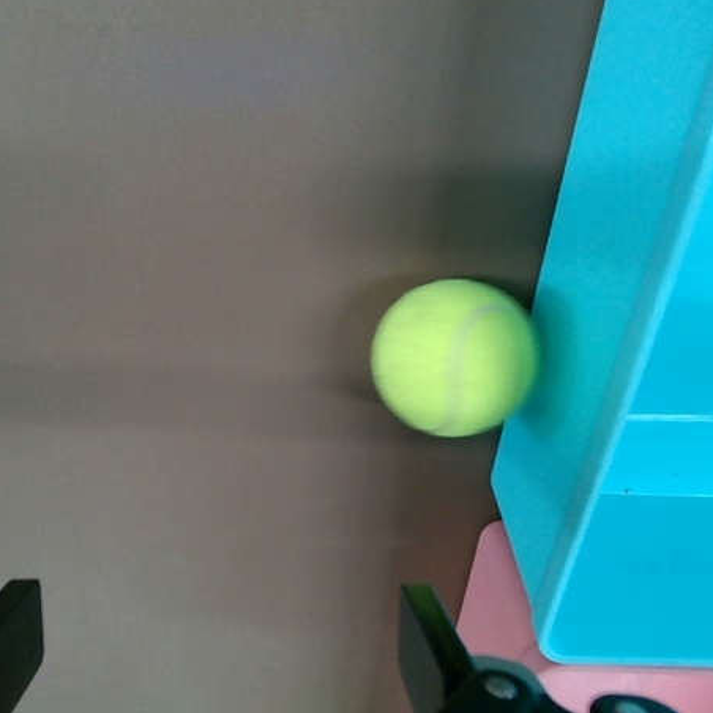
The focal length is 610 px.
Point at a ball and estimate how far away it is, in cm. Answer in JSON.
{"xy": [456, 357], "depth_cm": 23.9}
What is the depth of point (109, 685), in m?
0.413
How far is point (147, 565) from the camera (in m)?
0.360
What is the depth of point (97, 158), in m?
0.251
